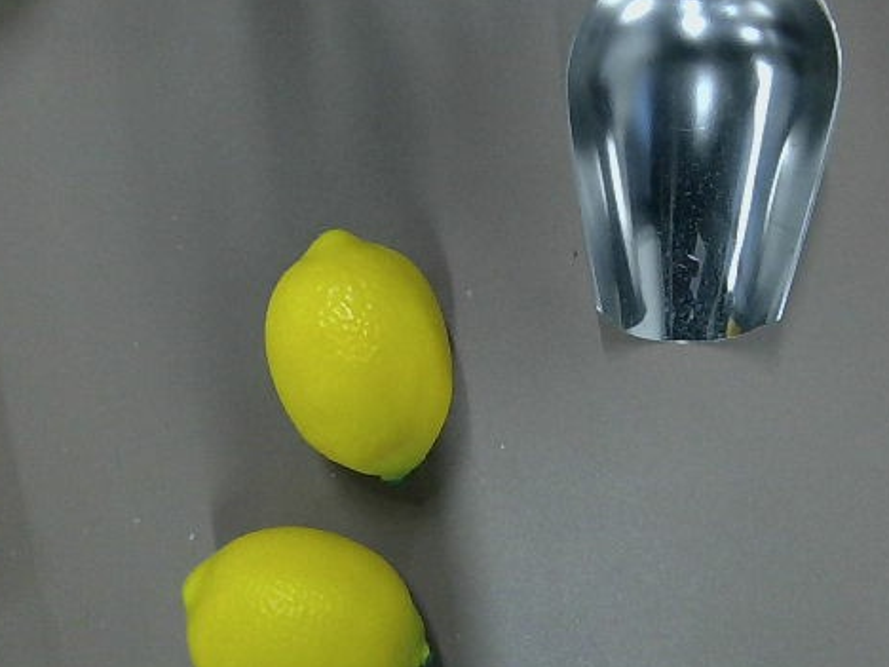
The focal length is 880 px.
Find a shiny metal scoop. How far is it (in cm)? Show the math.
Pixel: (703, 71)
Endpoints: (568, 82), (838, 82)
Size in the image = 838 - 568 = 270 px
Real size ≈ 9.6 cm
Depth = focal length × real size / size in the image = 880 × 9.6 / 270 = 31.3 cm
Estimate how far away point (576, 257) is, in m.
0.354
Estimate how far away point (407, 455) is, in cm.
31.1
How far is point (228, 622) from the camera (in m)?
0.303
